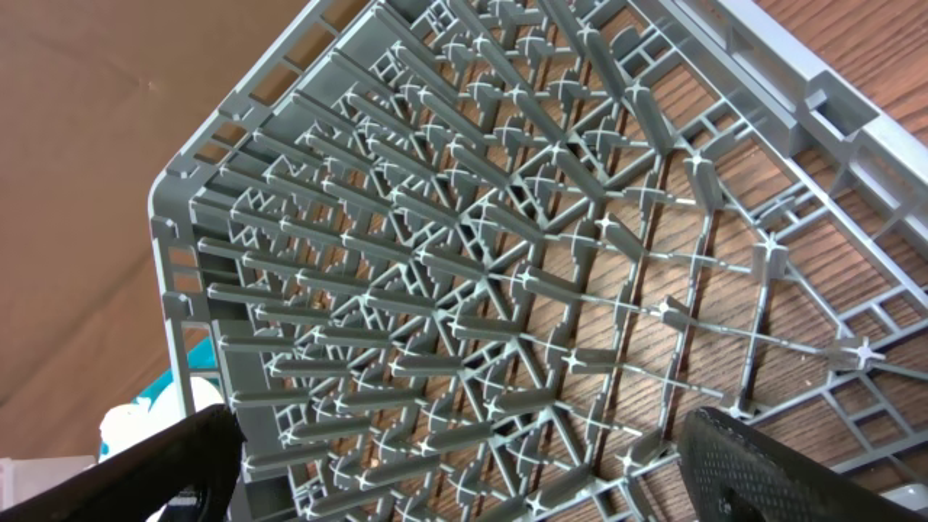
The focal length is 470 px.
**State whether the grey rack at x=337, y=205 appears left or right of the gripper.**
left

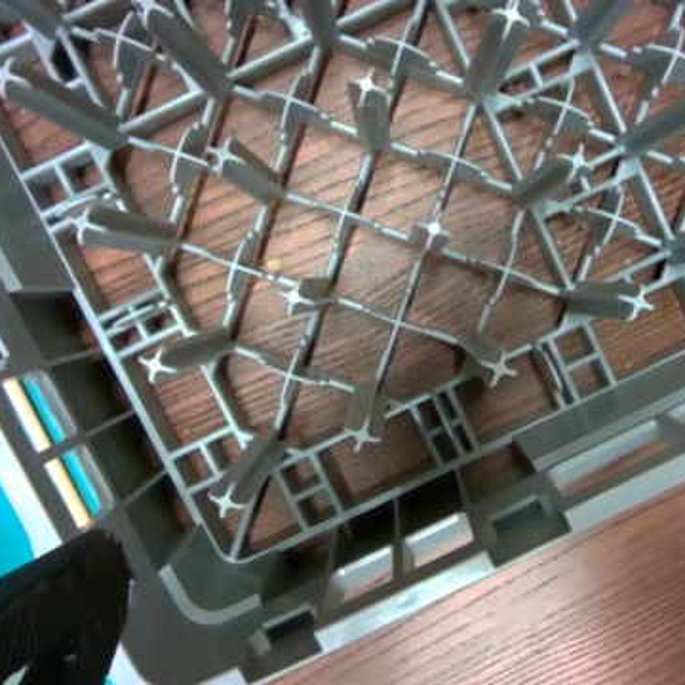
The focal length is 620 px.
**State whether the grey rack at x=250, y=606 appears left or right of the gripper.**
left

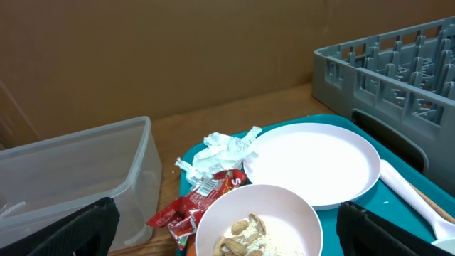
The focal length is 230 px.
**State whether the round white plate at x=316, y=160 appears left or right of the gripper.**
right

